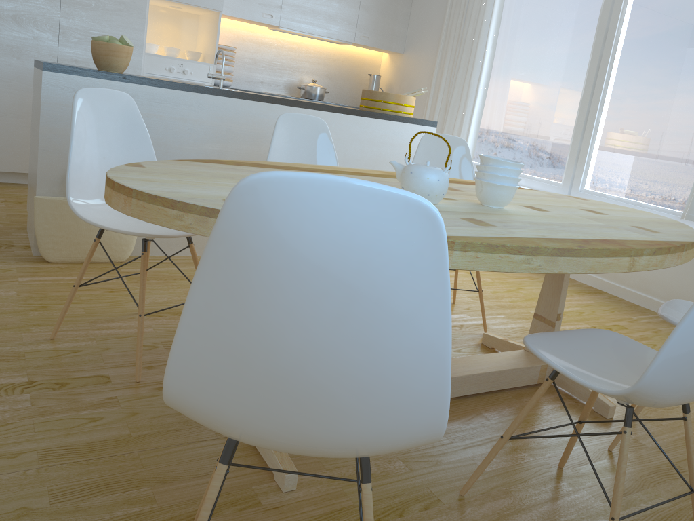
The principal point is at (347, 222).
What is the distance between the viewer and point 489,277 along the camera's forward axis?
4.00m

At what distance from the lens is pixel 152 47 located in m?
4.98

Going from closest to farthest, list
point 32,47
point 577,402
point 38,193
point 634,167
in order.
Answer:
point 577,402
point 38,193
point 634,167
point 32,47

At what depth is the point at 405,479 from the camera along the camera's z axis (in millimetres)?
1659

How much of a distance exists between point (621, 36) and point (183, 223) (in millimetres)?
3858

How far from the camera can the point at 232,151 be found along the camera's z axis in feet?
11.1

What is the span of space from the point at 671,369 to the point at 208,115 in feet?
8.72

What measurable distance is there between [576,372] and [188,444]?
104cm

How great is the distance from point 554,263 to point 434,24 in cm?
476

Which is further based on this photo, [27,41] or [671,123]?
[27,41]

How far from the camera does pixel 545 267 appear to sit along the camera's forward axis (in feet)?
4.72

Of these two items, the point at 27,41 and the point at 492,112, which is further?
the point at 492,112

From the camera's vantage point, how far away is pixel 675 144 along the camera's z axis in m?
3.81

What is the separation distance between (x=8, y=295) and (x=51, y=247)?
473 mm

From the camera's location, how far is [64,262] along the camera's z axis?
297 centimetres

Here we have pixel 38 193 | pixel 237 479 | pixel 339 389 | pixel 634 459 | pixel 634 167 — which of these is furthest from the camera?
pixel 634 167

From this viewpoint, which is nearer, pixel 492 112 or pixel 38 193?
pixel 38 193

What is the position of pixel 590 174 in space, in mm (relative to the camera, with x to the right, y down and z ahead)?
(1761, -346, 4334)

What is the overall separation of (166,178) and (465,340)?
173 centimetres

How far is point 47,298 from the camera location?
2.51 m

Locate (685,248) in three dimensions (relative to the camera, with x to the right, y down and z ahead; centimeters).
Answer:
(103, 8, 183)

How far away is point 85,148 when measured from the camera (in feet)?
6.90

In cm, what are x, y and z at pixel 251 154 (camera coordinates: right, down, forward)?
(-55, -39, 345)
